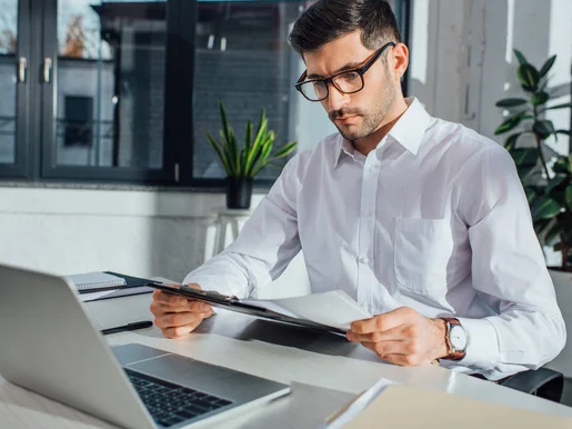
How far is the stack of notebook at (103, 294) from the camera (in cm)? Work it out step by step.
Edge pixels: (69, 281), (154, 281)
Physical size ≈ 19.4 cm
Size in the image = 154 - 69 = 85 px
Focal length ≈ 670 px
Distance from the camera = focal length · physical size / size in the image = 670 · 19.4 / 85 = 152.9 cm
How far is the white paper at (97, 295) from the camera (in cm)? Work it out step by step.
Edge pixels: (79, 296), (115, 291)
Physical size ≈ 8.4 cm
Size in the image = √((115 - 79)² + (296 - 291)²) = 36 px
Distance from the camera = focal length · physical size / size in the image = 670 · 8.4 / 36 = 156.3 cm
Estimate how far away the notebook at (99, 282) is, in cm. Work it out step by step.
Edge pixels: (73, 285), (124, 278)
Physical size ≈ 12.5 cm
Size in the image = √((124 - 73)² + (285 - 278)²) = 51 px
Distance from the camera = focal length · physical size / size in the image = 670 · 12.5 / 51 = 164.2 cm
